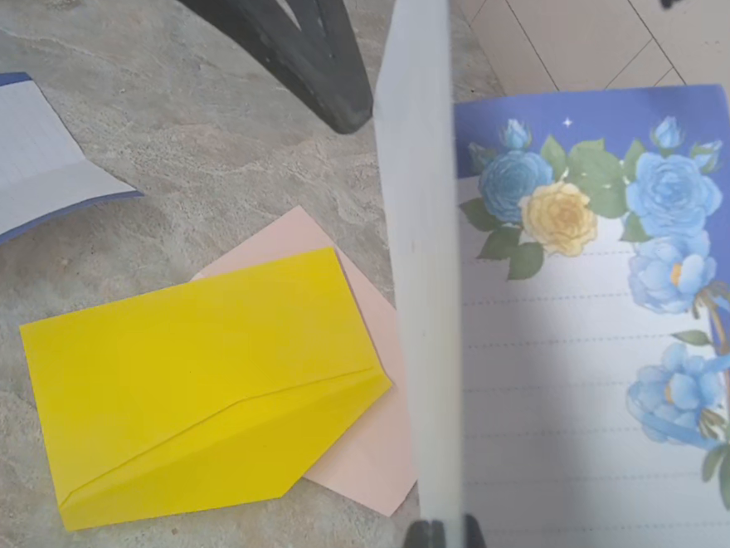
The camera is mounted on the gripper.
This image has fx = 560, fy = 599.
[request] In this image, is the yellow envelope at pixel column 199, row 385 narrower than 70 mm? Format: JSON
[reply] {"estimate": false}
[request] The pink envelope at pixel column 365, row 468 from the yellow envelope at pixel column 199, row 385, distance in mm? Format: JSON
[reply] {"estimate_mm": 133}
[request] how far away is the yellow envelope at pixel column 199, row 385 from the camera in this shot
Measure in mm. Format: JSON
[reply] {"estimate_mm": 393}
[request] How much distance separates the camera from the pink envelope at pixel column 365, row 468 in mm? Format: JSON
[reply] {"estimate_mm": 418}
